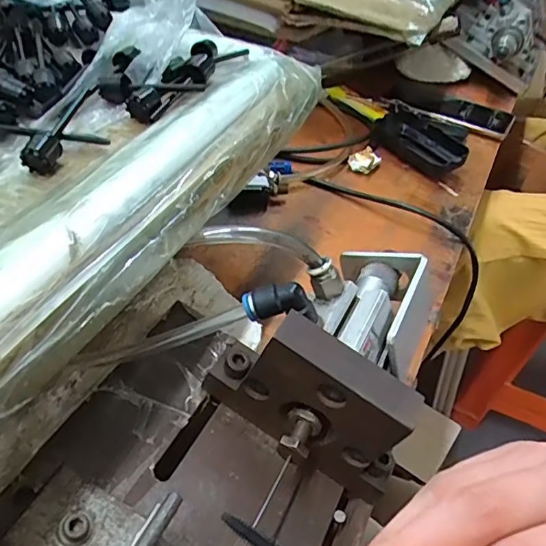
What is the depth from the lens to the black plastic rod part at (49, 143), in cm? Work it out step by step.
Edge pixels: (88, 88), (42, 175)
Physical span across the line of sight ≈ 5.2 cm
Apparent span = sqrt((88 - 42)^2 + (175 - 88)^2) = 98 px
Focal length ≈ 510 px
Distance = focal length * physical span / apparent span = 510 * 5.2 / 98 = 27.1 cm
